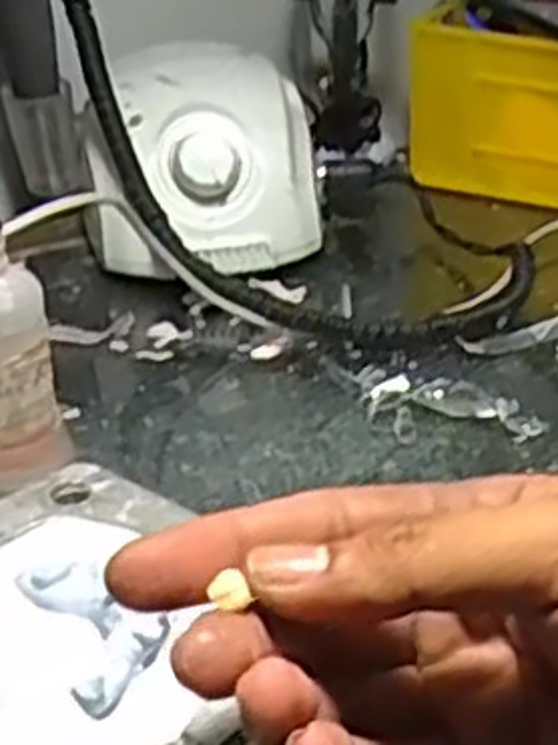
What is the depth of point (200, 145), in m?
0.542
